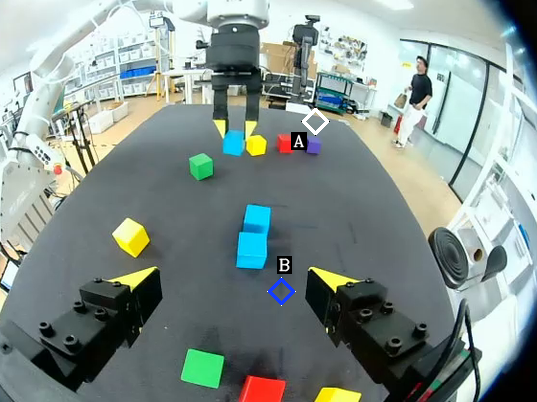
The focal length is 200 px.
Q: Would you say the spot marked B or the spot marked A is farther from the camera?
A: The spot marked A
